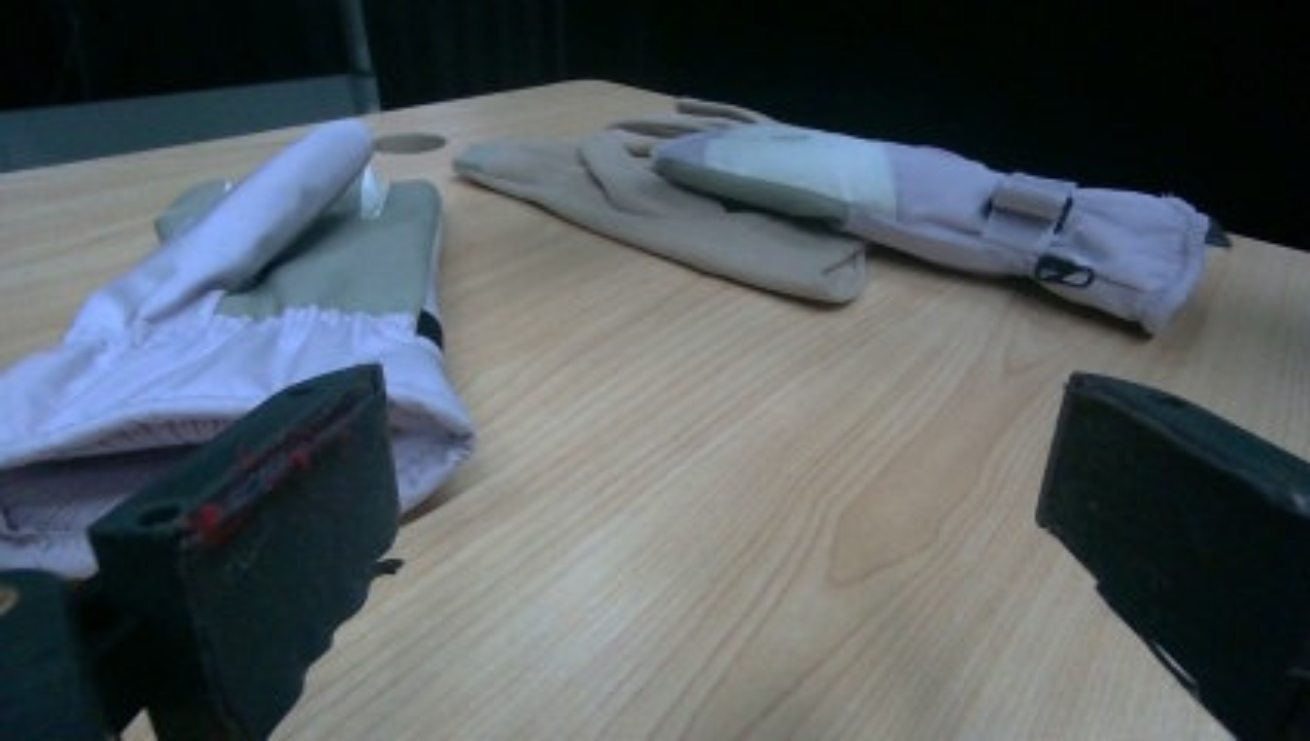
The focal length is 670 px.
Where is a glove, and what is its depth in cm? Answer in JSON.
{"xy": [1107, 245], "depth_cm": 26.3}
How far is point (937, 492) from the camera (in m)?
0.189
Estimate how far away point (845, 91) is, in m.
0.556
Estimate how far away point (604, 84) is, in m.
0.641
